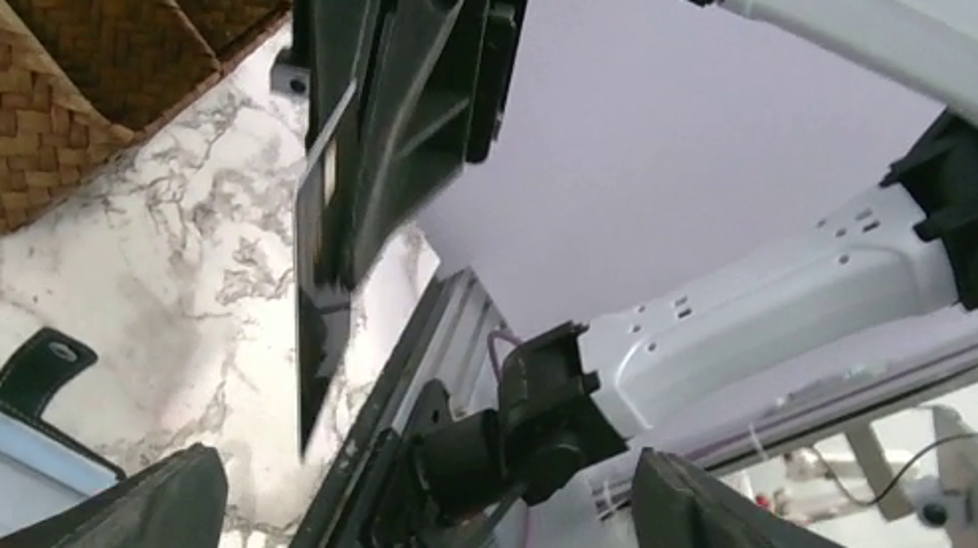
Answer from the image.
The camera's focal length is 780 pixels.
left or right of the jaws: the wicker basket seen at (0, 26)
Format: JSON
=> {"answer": "left"}
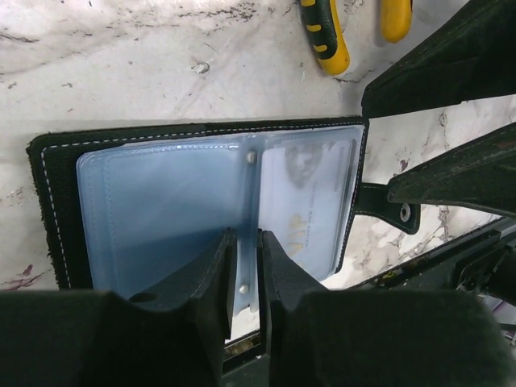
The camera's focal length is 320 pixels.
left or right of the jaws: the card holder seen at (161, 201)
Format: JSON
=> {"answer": "left"}
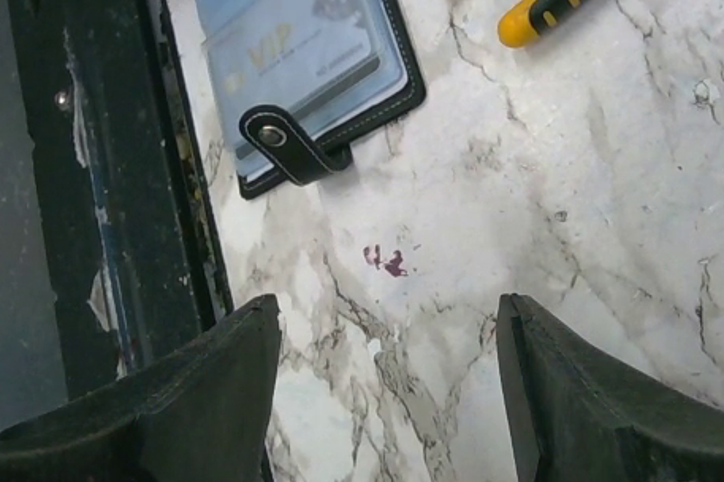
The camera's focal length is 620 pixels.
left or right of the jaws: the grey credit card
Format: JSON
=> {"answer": "left"}
